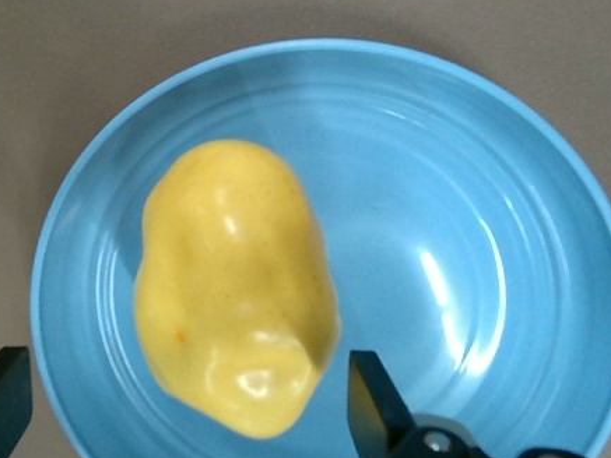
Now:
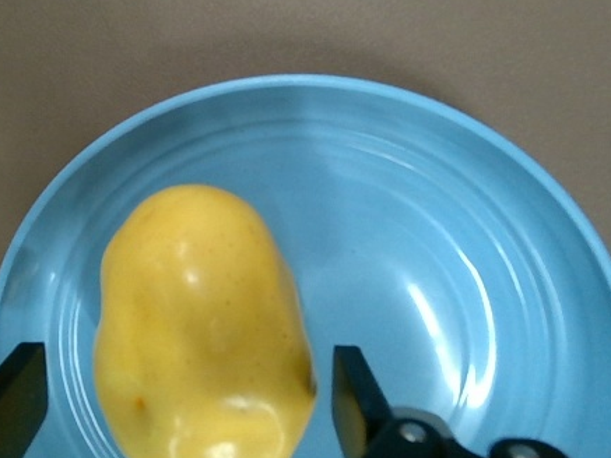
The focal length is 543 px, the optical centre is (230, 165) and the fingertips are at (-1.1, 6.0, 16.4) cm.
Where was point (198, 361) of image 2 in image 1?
[236, 296]
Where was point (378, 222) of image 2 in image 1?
[397, 182]
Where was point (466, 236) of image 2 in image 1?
[480, 196]
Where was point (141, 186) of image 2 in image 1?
[178, 143]
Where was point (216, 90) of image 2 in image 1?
[253, 52]
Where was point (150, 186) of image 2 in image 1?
[186, 143]
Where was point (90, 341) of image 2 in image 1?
[126, 286]
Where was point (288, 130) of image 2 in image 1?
[318, 92]
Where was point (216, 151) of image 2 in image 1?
[249, 111]
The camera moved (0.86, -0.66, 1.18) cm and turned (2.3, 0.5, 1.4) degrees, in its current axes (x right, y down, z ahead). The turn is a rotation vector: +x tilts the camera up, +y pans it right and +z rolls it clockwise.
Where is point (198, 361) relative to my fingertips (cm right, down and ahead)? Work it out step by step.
Same point in image 1: (236, 296)
Lens distortion: small
Without the rotation = (236, 296) rotated by (-2.3, -0.5, -1.4) degrees = (235, 319)
Parallax in y = 319 − 361 = -42 px
Pixels from centre = 319 − 165 = 154 px
Depth = (focal length × move down − pixels from centre × move ahead) ÷ parallax = (543 × (-0.66) − 154 × 1.18) ÷ (-42) = (-358.38 − 181.72) ÷ (-42) = -540.1 ÷ (-42) = 12.9 cm
Right of the camera = (x − centre x) × depth ÷ focal length = (198 − 230) × 12.9 ÷ 543 = -0.8 cm
Down from the camera = (y − centre y) × depth ÷ focal length = (361 − 165) × 12.9 ÷ 543 = 4.7 cm
Offset = (right, down, depth) − fingertips = (-0.8, 4.7, 12.9) − (-1.1, 6.0, 16.4) = (0.3, -1.3, -3.5) cm
Between the fingers? maybe
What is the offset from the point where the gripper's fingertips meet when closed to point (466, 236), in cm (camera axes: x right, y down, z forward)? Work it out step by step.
Same point in image 1: (480, 196)
Lens distortion: small
Without the rotation = (480, 196) rotated by (-2.3, -0.5, -1.4) degrees = (476, 212)
Parallax in y = 212 − 236 = -24 px
Pixels from centre = 212 − 165 = 47 px
Depth = (focal length × move down − pixels from centre × move ahead) ÷ parallax = (543 × (-0.66) − 47 × 1.18) ÷ (-24) = (-358.38 − 55.46) ÷ (-24) = -413.84 ÷ (-24) = 17.2 cm
Right of the camera = (x − centre x) × depth ÷ focal length = (466 − 230) × 17.2 ÷ 543 = 7.5 cm
Down from the camera = (y − centre y) × depth ÷ focal length = (236 − 165) × 17.2 ÷ 543 = 2.2 cm
Offset = (right, down, depth) − fingertips = (7.5, 2.2, 17.2) − (-1.1, 6.0, 16.4) = (8.6, -3.8, 0.8) cm
Between the fingers? no
